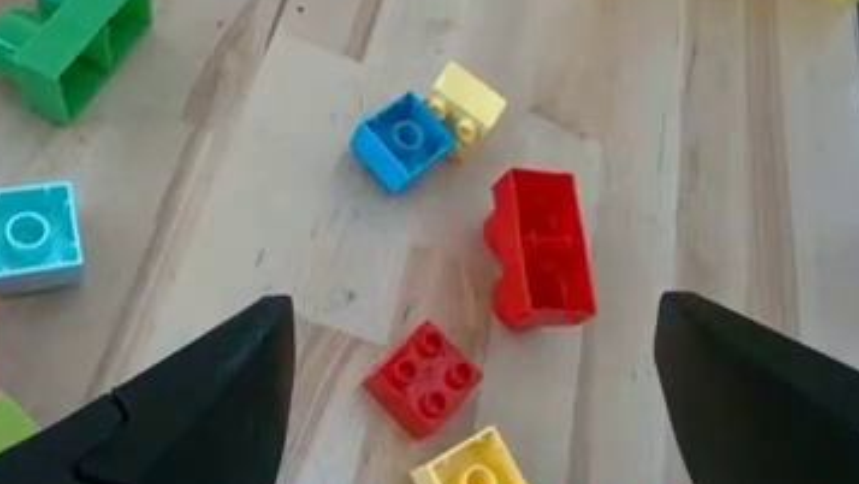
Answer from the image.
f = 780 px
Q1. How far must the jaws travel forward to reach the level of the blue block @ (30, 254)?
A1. About 14.2 centimeters

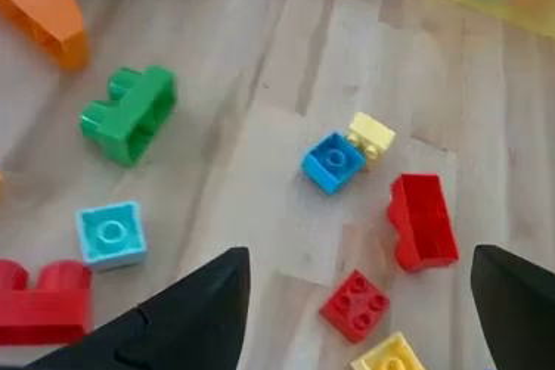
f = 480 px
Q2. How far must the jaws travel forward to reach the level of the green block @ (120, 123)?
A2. About 19.3 centimeters

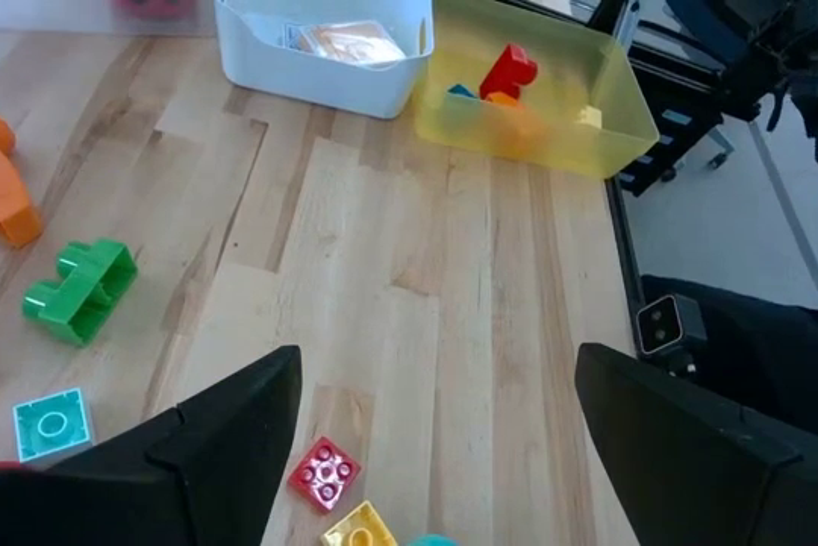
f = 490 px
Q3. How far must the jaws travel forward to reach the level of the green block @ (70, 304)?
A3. About 17.0 centimeters

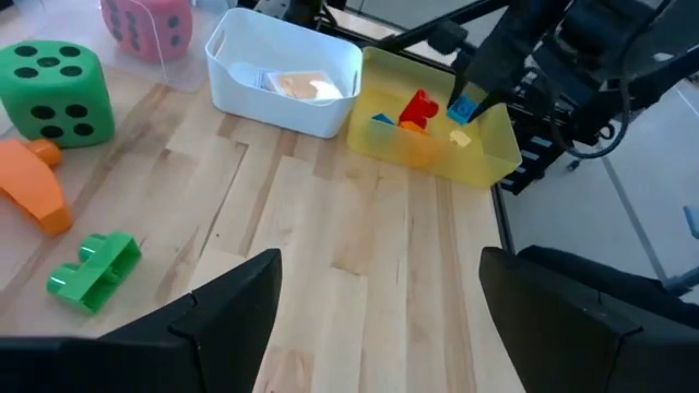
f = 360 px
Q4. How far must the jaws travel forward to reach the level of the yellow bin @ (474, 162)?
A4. About 39.7 centimeters

